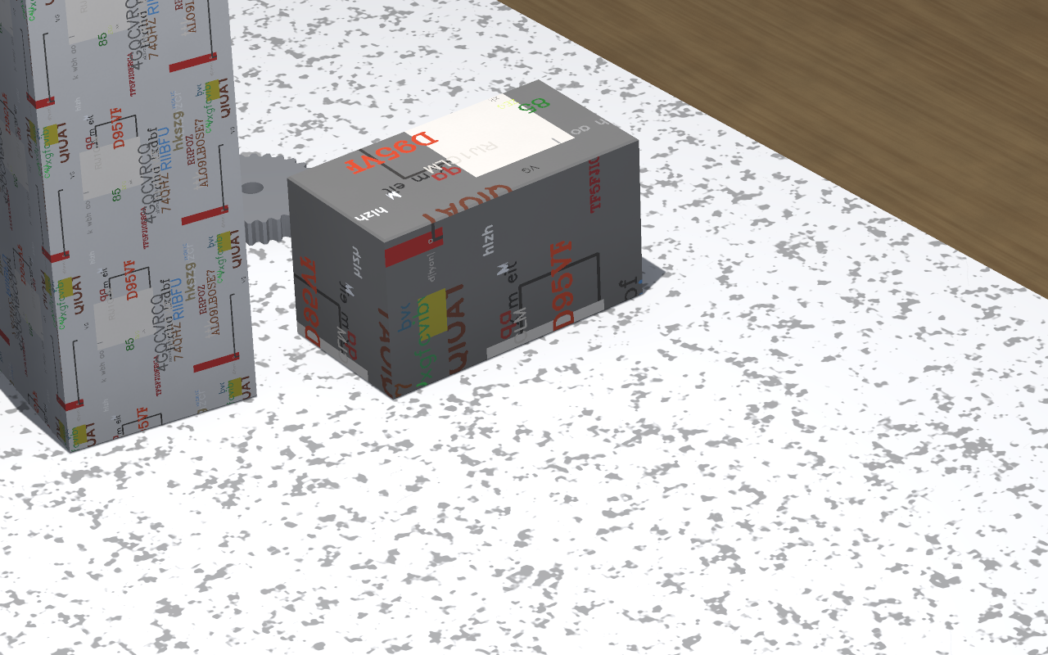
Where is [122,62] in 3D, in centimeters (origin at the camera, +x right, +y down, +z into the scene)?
(-14.0, -9.2, 166.3)

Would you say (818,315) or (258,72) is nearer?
(818,315)

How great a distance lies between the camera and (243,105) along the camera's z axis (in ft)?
6.394

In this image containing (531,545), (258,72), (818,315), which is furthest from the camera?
(258,72)

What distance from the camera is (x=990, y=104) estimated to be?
11.540 feet

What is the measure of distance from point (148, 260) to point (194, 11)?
9.7cm

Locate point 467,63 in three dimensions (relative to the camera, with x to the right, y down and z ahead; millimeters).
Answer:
(-23, -109, 1973)

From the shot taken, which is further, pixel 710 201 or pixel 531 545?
pixel 710 201

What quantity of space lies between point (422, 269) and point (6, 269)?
0.496ft

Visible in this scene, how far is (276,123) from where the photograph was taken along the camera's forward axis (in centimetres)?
193.5

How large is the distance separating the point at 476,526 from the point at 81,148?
0.191m

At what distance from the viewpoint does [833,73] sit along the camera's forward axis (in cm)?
356.6

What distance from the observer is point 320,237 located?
69.09 inches

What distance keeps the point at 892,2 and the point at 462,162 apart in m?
1.928

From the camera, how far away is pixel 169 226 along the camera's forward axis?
5.592 ft

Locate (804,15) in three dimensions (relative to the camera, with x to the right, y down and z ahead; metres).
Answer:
(0.214, -0.237, 3.645)

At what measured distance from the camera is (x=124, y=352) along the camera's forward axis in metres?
1.720

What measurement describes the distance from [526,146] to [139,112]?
167 mm

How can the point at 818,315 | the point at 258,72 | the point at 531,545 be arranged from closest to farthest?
1. the point at 531,545
2. the point at 818,315
3. the point at 258,72

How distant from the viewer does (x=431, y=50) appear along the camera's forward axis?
6.509ft

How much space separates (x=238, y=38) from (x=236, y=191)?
0.974 feet

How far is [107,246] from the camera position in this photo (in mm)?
1696
